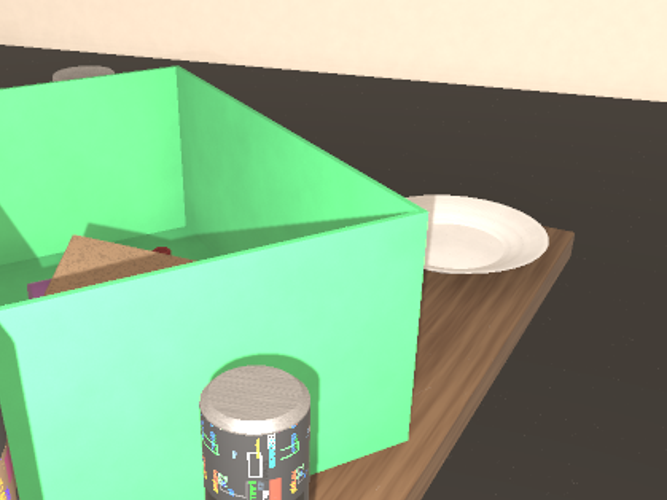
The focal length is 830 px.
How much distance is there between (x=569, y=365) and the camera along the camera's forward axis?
1.971 meters

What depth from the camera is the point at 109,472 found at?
45.1 cm

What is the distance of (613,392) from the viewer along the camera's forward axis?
1.880 m

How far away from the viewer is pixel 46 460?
42.7 cm

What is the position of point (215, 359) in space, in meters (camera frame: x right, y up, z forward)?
(-0.066, -0.061, 0.459)

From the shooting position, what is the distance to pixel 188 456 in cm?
47.7

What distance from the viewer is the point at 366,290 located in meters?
0.498

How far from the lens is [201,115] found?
768 mm

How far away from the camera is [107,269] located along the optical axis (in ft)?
1.881

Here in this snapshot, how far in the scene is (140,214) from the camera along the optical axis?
83.9cm

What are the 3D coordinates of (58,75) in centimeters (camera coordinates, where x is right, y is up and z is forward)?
(-30.1, 19.0, 89.6)

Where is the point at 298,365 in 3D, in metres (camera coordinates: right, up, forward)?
(-0.022, -0.069, 0.493)
